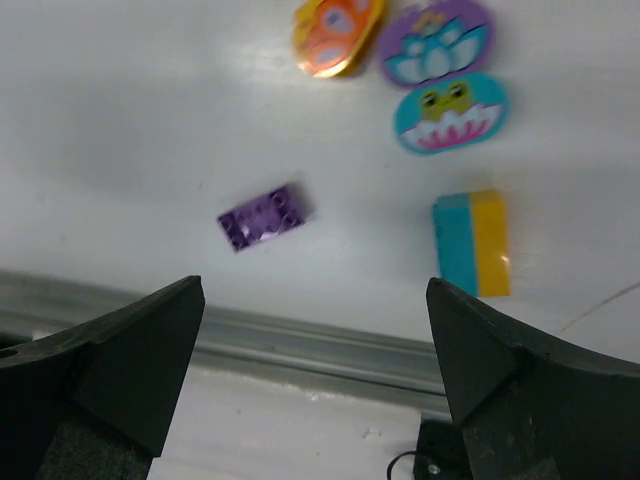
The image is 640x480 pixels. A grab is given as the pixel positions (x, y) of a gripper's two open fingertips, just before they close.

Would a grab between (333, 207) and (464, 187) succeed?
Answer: No

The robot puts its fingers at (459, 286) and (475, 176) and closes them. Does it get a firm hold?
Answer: Yes

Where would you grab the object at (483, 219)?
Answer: [[420, 244], [520, 234]]

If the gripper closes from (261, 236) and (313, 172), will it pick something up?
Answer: No

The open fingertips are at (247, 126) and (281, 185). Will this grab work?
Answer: No

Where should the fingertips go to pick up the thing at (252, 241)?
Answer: [[248, 185], [279, 245]]

